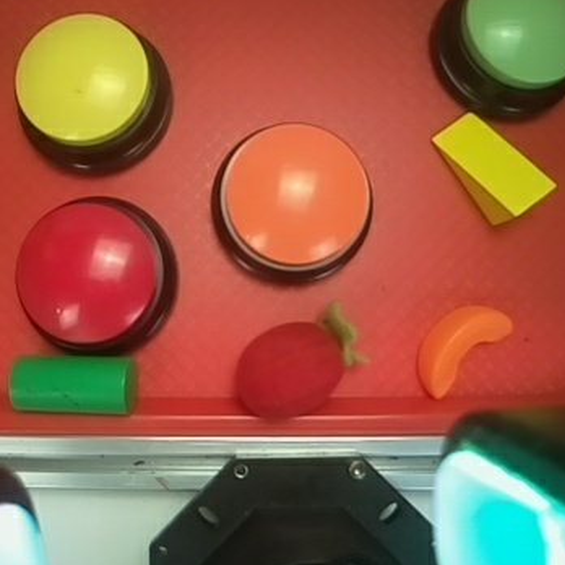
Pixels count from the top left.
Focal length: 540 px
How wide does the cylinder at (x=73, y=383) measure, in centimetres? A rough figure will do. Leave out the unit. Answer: 3
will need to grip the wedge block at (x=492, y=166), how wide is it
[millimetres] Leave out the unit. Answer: 35
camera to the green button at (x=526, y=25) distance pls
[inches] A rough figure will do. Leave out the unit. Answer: 11
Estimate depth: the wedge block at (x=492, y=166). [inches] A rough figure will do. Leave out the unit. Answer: 11
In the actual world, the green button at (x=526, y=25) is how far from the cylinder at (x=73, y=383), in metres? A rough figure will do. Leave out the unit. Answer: 0.30
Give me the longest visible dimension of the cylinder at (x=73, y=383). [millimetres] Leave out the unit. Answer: 64
